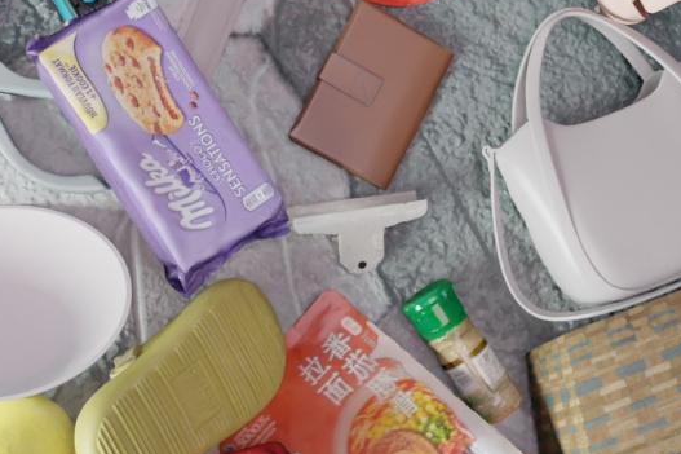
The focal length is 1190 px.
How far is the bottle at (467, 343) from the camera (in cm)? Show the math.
Edges: (421, 289), (506, 418)
Physical size ≈ 11.5 cm
Size in the image = √((506 - 421)² + (418 - 289)²) = 154 px
Distance from the camera = focal length · physical size / size in the image = 1190 · 11.5 / 154 = 88.9 cm
